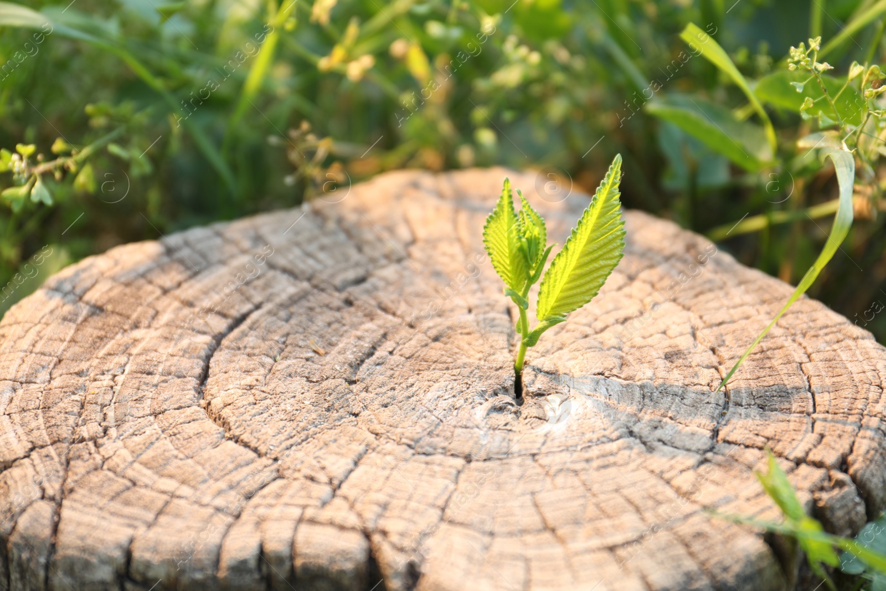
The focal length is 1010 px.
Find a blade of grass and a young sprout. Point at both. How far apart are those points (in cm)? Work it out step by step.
Blade of grass: pixel (828, 247), depth ≈ 26.9 cm
Young sprout: pixel (565, 268), depth ≈ 28.2 cm
Difference across the image ≈ 6.9 cm
Depth difference = 28.2 - 26.9 = 1.3 cm
Straight-line distance = √(difference across the image² + depth difference²) = √(6.9² + 1.3²) = 7.0 cm
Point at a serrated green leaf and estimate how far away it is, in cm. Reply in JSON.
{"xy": [587, 252], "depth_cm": 28.0}
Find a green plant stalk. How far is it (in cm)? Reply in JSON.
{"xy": [81, 153], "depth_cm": 34.7}
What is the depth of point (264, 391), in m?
0.29
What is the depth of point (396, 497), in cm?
26.2
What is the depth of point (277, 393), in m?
0.29
